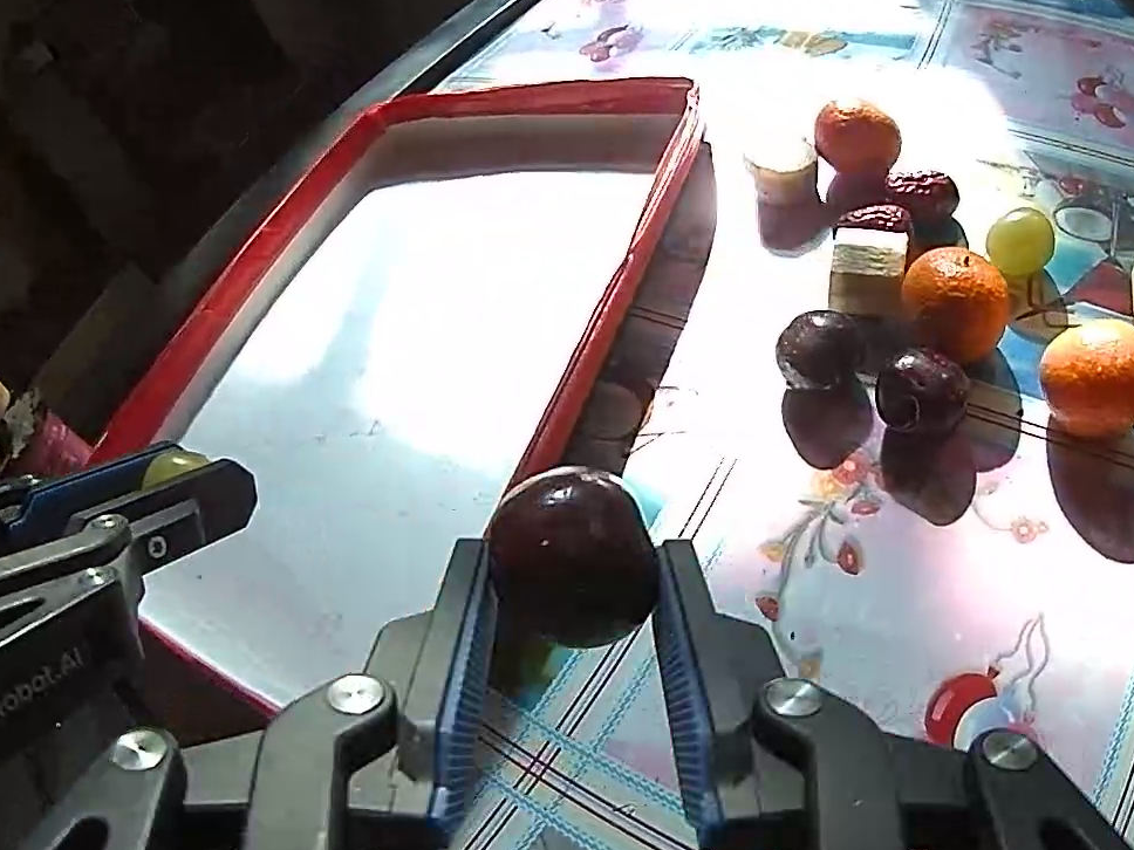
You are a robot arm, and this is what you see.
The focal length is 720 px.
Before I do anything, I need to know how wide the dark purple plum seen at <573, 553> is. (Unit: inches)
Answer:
1.0 inches.
